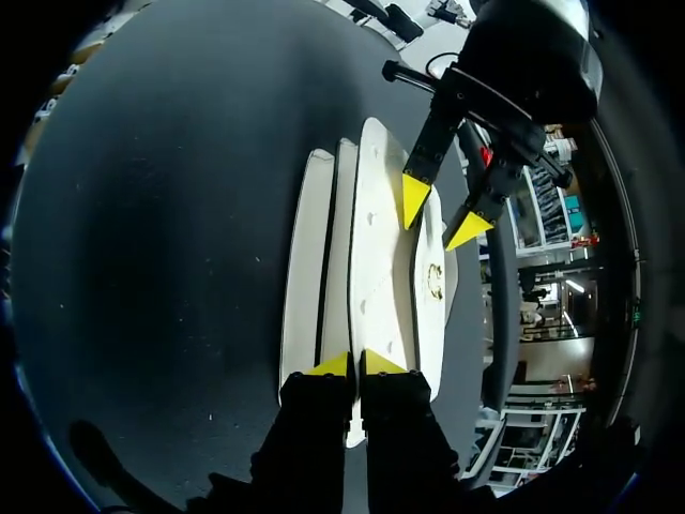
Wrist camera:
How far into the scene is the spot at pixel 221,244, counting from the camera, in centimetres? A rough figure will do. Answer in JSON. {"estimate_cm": 11}
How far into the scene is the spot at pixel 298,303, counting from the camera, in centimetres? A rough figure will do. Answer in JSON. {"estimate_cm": 14}
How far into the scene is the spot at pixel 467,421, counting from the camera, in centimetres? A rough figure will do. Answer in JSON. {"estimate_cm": 38}
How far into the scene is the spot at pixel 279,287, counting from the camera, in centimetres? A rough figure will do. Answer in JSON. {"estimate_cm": 14}
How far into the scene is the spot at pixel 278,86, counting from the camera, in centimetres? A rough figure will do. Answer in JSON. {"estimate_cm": 15}
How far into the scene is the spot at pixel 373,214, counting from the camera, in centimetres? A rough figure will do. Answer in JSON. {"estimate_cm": 13}
